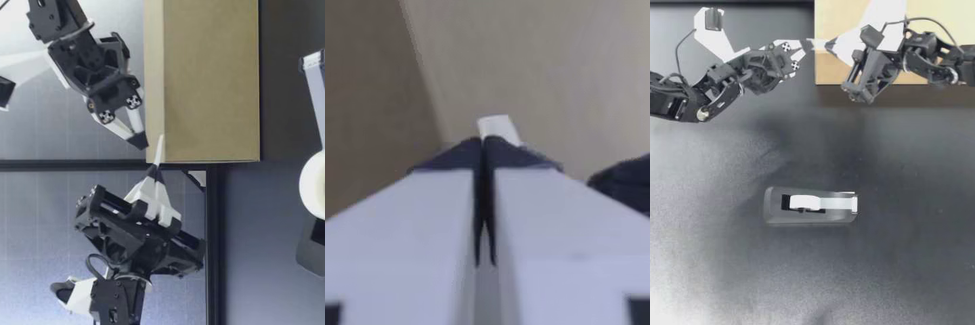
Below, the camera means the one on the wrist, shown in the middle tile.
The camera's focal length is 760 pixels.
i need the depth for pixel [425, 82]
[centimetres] 18.7 cm
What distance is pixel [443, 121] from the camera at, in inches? 7.4 in
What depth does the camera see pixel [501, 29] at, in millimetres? 232 mm
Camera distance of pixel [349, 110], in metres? 0.196 m
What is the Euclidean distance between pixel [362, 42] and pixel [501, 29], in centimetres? 5.3 cm
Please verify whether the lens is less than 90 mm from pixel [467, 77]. nope
